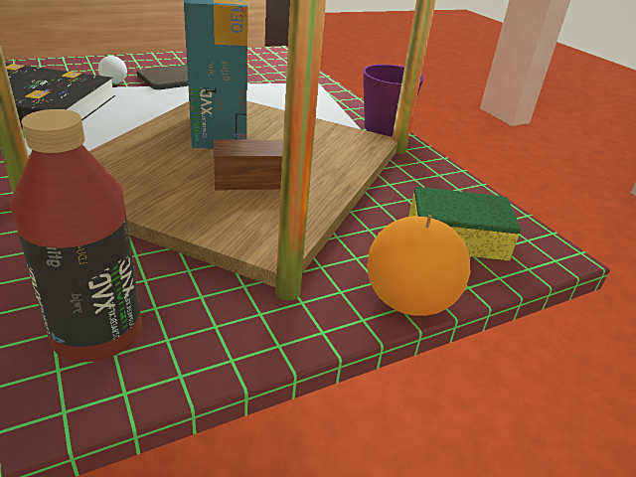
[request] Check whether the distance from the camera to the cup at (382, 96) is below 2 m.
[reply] Yes.
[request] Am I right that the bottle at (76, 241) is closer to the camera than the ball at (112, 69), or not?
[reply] Yes.
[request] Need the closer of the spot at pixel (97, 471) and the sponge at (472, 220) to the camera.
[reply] The sponge at (472, 220) is nearer the lens.
